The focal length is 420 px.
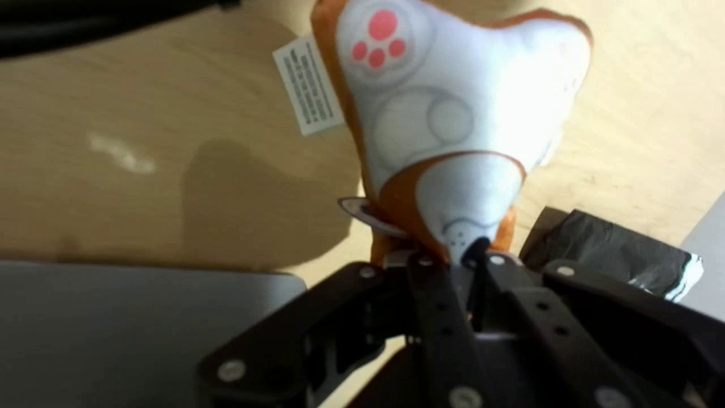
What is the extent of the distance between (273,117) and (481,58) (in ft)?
0.434

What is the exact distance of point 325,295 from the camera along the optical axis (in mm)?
109

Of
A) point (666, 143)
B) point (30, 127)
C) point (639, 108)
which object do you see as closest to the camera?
point (30, 127)

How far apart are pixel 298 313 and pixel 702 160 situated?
0.538m

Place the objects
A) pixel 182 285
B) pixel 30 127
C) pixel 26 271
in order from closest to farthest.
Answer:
pixel 30 127 < pixel 26 271 < pixel 182 285

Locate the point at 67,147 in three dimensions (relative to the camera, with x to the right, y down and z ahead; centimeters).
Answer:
(-13.3, -2.6, 18.6)

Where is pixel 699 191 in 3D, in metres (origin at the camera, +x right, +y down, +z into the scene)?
(0.400, -0.016, 0.499)

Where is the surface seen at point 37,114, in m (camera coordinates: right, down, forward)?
(-0.138, -0.038, 0.175)

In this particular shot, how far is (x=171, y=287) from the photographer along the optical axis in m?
0.236

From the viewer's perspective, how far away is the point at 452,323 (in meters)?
0.092

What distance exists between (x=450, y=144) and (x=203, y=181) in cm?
15.0

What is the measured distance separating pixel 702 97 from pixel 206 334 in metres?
0.480

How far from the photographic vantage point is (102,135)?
189 millimetres

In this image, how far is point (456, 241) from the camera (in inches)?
5.00

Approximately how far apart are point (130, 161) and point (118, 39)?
55mm

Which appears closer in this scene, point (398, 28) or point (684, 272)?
point (398, 28)

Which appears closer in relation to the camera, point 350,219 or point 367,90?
point 367,90

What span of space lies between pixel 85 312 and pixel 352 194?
160mm

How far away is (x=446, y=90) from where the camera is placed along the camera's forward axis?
0.116 meters

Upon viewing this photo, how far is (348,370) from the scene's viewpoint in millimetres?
118

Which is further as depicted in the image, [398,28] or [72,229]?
[72,229]

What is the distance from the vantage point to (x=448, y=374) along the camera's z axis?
7.5 centimetres

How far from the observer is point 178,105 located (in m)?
0.197
